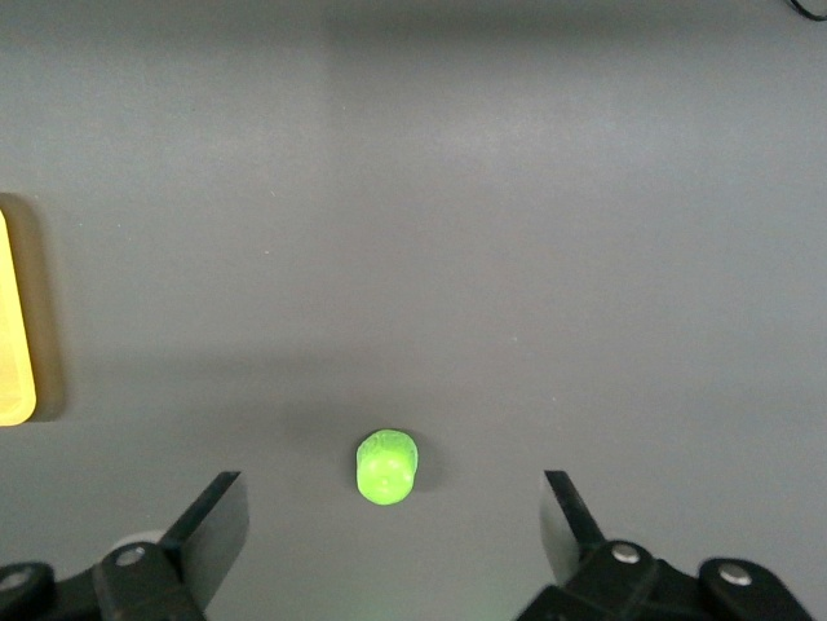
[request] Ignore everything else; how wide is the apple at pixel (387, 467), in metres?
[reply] approximately 0.069 m
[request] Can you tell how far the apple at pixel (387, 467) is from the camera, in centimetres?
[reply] approximately 53.6 cm
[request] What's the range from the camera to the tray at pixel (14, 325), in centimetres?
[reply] approximately 54.1 cm
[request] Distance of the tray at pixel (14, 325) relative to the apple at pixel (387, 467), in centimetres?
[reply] approximately 43.5 cm
